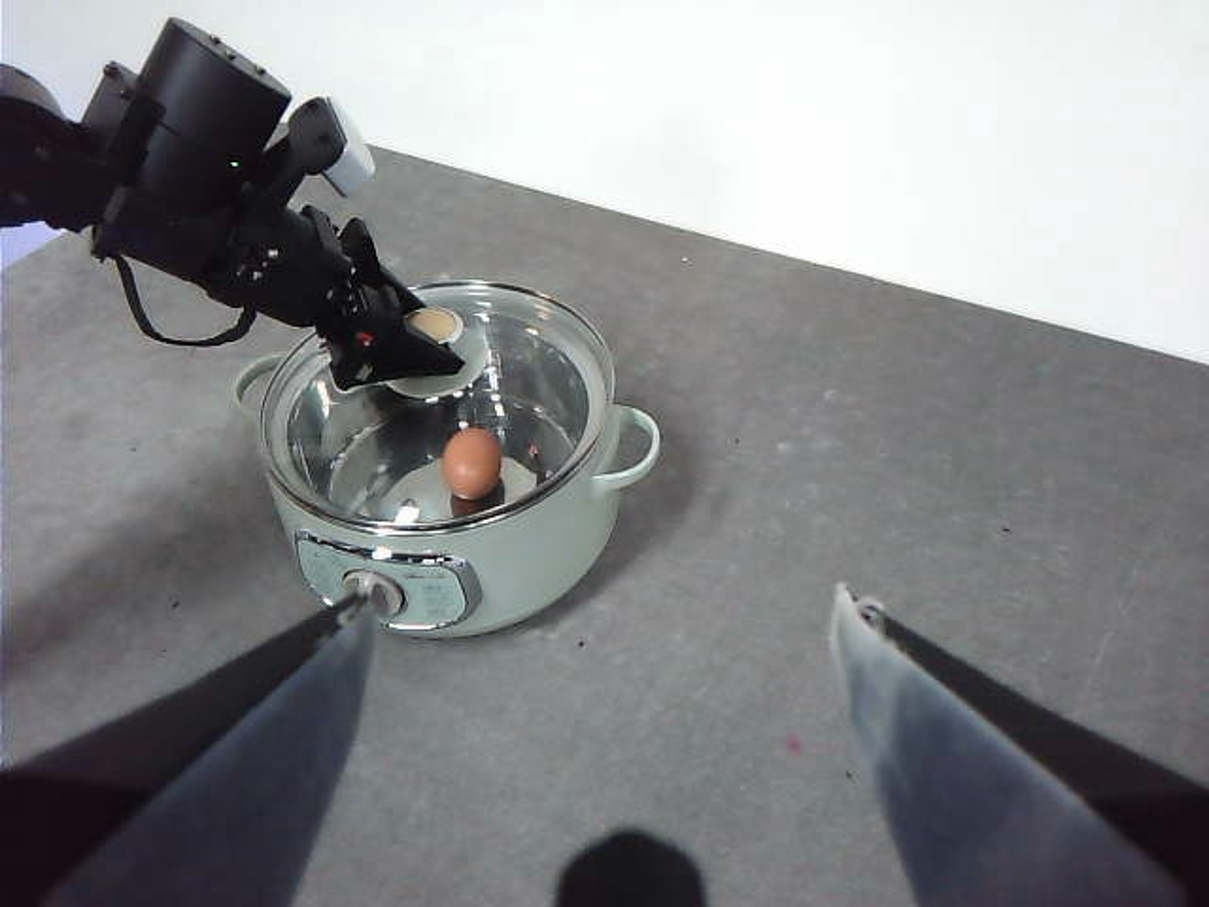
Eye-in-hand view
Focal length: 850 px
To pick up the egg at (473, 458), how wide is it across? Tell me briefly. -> Close to 4.1 cm.
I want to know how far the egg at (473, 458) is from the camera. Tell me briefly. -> Roughly 60.2 cm.
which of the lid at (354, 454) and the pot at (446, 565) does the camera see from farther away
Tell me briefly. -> It's the lid.
